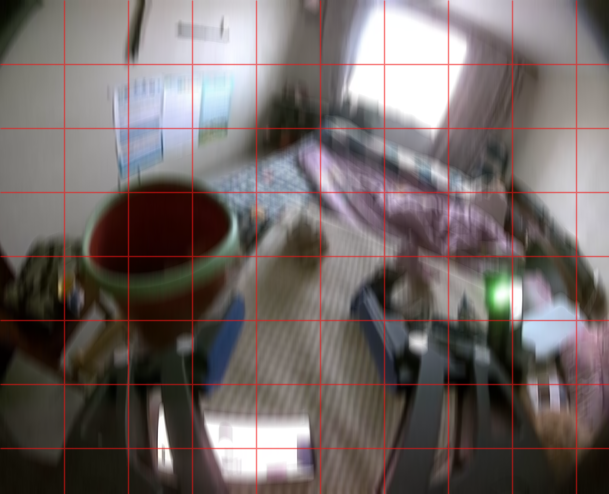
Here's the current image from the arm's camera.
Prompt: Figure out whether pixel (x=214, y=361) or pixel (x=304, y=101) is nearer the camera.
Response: Pixel (x=214, y=361)

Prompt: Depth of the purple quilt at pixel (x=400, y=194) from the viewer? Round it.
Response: Roughly 141 centimeters

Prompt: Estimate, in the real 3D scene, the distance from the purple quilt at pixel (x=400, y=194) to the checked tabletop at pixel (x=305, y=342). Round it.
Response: Roughly 136 centimeters

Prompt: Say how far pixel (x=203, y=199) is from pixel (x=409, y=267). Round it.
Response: Roughly 35 centimeters

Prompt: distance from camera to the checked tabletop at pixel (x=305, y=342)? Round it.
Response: Roughly 27 centimeters

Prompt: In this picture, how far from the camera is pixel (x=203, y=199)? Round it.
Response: Roughly 37 centimeters

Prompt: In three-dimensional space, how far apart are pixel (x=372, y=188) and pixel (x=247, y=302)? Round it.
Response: Roughly 118 centimeters

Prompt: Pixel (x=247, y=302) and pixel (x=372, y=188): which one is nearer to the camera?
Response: Pixel (x=247, y=302)

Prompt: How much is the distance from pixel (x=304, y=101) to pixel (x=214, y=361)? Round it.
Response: Roughly 307 centimeters

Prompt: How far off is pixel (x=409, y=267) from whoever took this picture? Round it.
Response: Roughly 33 centimeters

